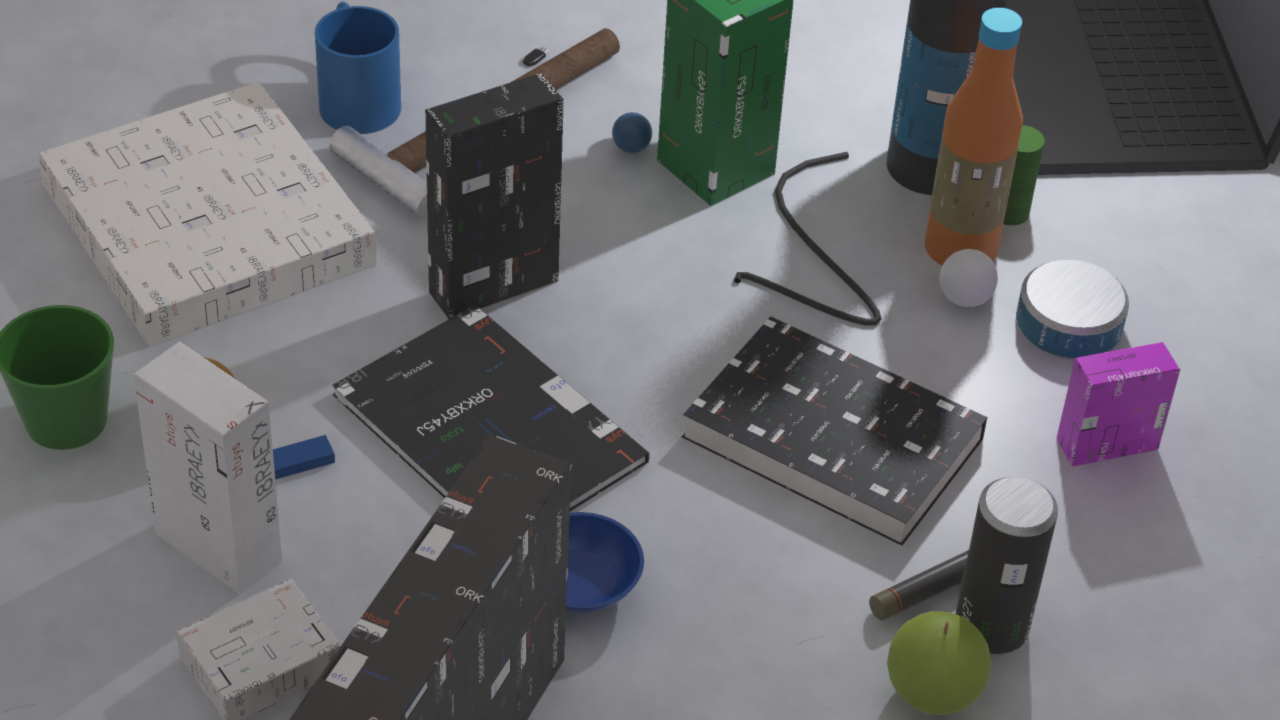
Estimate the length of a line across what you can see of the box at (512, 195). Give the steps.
Actual size: about 10.5 cm
Edges: (427, 197), (560, 194)
Size in pixels = sqrt((560 - 427)^2 + (197 - 194)^2) = 133 px
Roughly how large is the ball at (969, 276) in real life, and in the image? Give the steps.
Actual size: about 4.5 cm
Edges: (969, 249), (969, 306)
Size in pixels = 306 - 249 = 57 px
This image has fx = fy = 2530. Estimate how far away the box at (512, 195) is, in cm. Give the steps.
Depth = focal length * actual size / size in pixels = 2530 * 10.5 / 133 = 199.7 cm
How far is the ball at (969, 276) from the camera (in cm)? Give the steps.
Depth = focal length * actual size / size in pixels = 2530 * 4.5 / 57 = 199.7 cm
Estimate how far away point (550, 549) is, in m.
1.625
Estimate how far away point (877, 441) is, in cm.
187.2
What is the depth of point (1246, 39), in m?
2.200
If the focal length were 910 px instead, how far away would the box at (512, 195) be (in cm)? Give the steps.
Depth = focal length * actual size / size in pixels = 910 * 10.5 / 133 = 71.8 cm
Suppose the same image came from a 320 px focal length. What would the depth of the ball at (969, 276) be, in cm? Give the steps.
Depth = focal length * actual size / size in pixels = 320 * 4.5 / 57 = 25.3 cm
